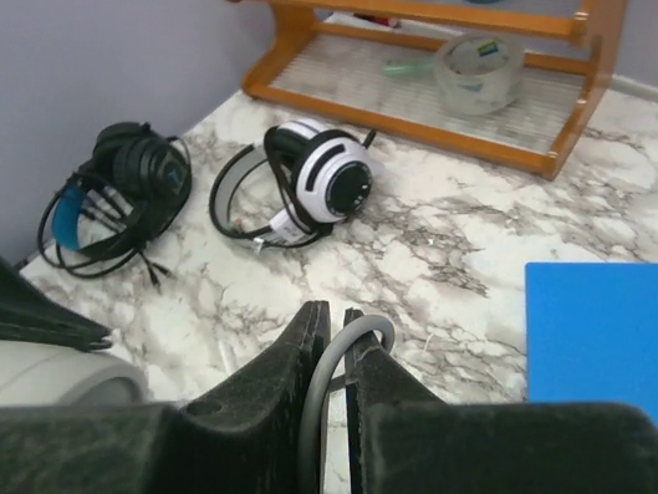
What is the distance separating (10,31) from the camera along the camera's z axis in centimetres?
63.2

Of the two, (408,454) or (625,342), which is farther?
(625,342)

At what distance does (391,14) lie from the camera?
1.765 ft

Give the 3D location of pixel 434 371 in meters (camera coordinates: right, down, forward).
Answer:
(0.099, 0.117, 0.450)

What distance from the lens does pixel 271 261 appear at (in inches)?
23.07

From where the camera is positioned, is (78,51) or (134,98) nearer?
(78,51)

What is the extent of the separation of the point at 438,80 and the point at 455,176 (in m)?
0.131

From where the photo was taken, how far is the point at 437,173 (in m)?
0.590

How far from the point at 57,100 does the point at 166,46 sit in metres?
0.177

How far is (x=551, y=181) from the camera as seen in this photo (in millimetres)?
533

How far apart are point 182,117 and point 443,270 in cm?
55.1

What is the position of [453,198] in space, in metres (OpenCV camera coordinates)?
(0.145, -0.056, 0.561)

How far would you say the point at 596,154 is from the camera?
53.7 cm

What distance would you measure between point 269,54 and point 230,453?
2.664ft

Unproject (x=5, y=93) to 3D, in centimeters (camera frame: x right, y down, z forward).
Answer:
(-42.2, -19.9, 65.9)

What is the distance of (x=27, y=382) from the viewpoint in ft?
0.469

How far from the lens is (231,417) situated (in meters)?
0.071

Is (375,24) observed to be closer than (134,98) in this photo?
No

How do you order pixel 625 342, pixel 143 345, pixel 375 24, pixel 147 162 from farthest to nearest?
pixel 375 24, pixel 147 162, pixel 143 345, pixel 625 342

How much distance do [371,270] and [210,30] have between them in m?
0.516

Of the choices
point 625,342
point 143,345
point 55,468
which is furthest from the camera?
point 143,345

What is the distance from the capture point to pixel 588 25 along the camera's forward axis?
429 millimetres

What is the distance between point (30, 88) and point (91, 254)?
0.807ft
